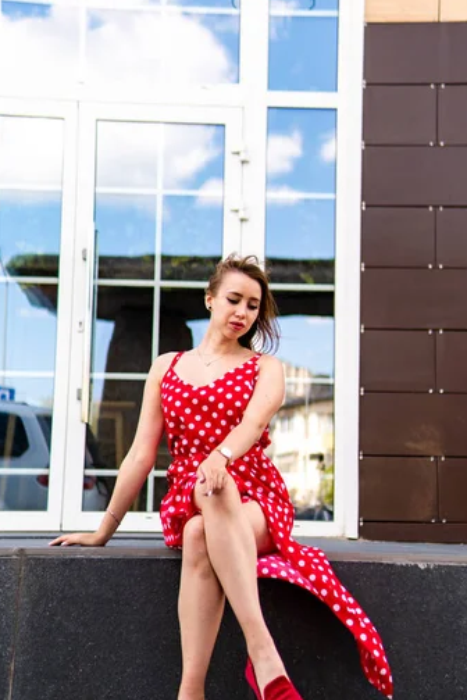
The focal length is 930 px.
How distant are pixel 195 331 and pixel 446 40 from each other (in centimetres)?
176

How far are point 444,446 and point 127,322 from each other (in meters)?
1.53

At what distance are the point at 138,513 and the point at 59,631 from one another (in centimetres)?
155

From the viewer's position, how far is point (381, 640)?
2.59 meters

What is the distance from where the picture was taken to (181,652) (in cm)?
257

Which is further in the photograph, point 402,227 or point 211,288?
point 402,227

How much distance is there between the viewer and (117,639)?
8.45 ft

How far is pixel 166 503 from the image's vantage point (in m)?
2.62

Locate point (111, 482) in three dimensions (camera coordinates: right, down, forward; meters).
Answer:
(-0.55, 0.60, 4.17)

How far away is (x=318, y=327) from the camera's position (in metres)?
4.26

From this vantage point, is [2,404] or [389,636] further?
[2,404]

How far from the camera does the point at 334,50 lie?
441 centimetres

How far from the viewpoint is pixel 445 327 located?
13.4ft

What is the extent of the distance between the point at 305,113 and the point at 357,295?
937mm

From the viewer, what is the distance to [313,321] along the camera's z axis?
4.27 meters

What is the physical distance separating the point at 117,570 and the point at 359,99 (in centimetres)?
257

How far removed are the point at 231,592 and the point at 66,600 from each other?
1.93 ft

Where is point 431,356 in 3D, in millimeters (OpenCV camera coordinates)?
(871, 27, 4060)

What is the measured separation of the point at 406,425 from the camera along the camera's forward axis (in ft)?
13.2

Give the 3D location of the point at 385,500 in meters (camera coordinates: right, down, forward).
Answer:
(0.66, 0.65, 3.99)

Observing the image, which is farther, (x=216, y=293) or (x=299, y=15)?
(x=299, y=15)
